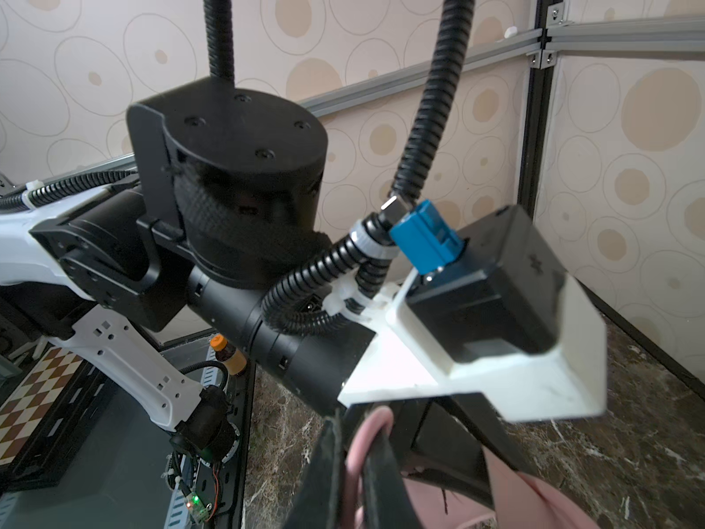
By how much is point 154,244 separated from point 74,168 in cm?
60.0

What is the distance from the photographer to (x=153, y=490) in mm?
518

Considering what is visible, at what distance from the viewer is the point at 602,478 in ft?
1.285

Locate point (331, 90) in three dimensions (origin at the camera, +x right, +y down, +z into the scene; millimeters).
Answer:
(-38, -302, 545)

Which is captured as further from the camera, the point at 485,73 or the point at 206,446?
the point at 485,73

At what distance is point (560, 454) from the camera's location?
0.421m

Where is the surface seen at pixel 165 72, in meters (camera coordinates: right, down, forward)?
(-0.311, -0.299, 0.491)

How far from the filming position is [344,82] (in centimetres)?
54.5

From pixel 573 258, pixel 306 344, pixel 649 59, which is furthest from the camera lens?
pixel 573 258

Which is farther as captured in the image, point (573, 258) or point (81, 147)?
point (573, 258)

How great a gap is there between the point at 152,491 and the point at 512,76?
98.6 cm

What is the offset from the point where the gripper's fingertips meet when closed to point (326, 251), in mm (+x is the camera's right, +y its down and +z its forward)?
(-7, -54, 1)

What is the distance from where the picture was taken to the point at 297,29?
49.1 centimetres

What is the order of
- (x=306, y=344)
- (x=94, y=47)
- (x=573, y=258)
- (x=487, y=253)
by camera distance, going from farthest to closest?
(x=573, y=258) > (x=94, y=47) > (x=306, y=344) > (x=487, y=253)

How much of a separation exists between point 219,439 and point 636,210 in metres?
0.787

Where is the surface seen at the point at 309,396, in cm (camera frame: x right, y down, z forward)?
(-2.1, 6.0, 14.5)

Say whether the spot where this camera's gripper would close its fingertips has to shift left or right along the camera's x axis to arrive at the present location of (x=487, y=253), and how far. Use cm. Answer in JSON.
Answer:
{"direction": "right", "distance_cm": 3.2}

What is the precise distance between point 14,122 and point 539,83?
0.943 metres

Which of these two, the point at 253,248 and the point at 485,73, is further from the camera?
the point at 485,73

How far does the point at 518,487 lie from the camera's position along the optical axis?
0.400 feet

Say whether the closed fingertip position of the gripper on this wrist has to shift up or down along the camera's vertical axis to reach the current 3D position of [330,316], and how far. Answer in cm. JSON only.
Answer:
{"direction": "up", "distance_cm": 2.8}

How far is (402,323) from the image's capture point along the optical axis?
0.085 meters

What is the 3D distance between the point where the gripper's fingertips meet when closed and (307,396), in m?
0.056

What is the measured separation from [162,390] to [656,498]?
25.42 inches

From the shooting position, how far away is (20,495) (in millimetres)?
569

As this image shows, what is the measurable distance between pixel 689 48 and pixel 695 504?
50.8 centimetres

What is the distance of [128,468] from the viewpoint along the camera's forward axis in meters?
0.560
